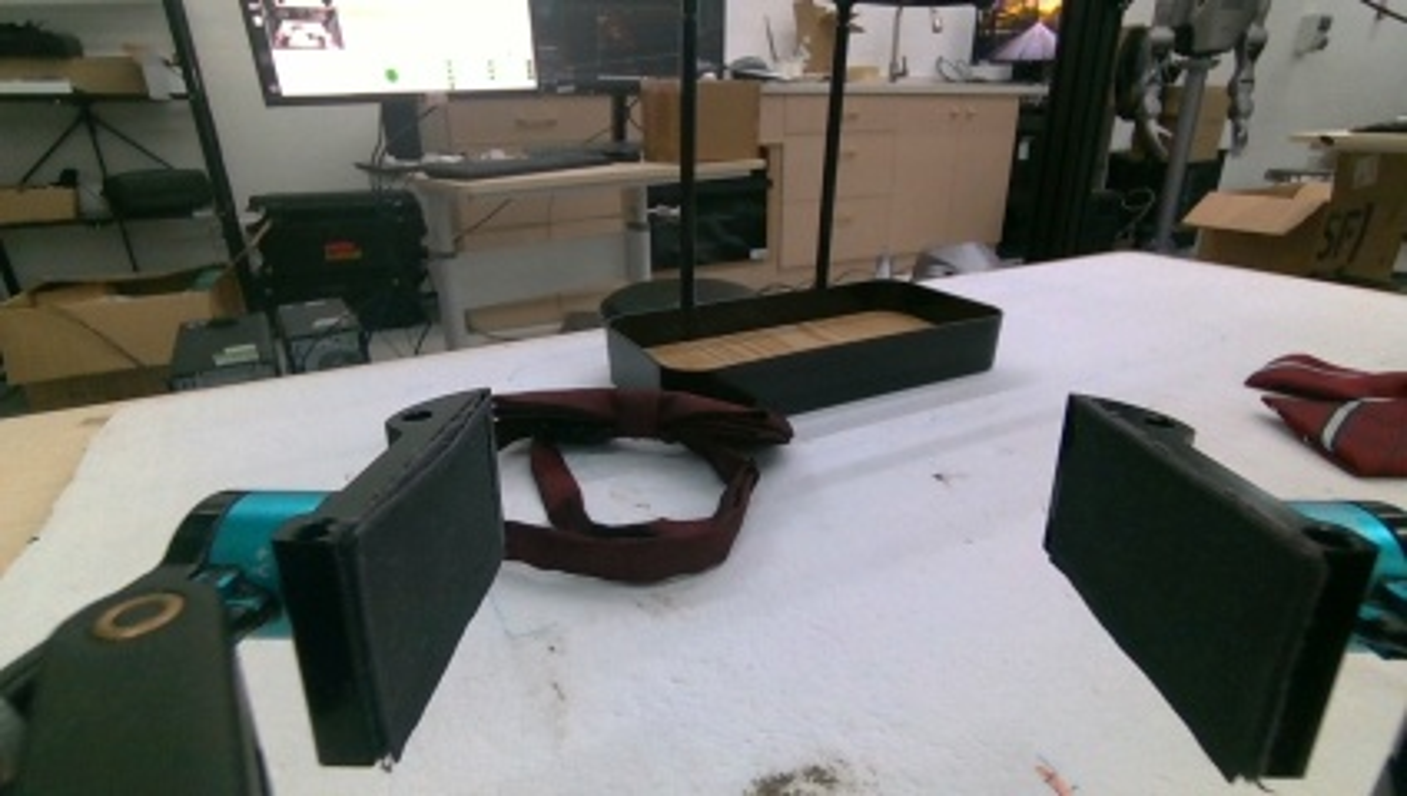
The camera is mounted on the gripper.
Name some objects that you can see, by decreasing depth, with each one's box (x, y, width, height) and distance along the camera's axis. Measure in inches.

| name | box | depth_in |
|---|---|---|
| wooden drawer cabinet | [763, 93, 256, 186] | 112.5 |
| black storage crate | [249, 189, 179, 143] | 100.8 |
| wooden drawer cabinet | [421, 96, 190, 57] | 91.6 |
| cardboard box | [0, 56, 149, 40] | 86.3 |
| cardboard box | [0, 186, 80, 40] | 85.6 |
| cardboard box | [0, 265, 246, 146] | 76.4 |
| cardboard box | [1185, 153, 222, 129] | 70.0 |
| cardboard box | [640, 80, 120, 83] | 65.8 |
| computer monitor | [239, 0, 299, 156] | 58.9 |
| black metal tray stand | [607, 0, 395, 415] | 13.0 |
| dark red cloth | [1248, 355, 159, 123] | 11.6 |
| dark red cloth | [494, 388, 299, 196] | 11.2 |

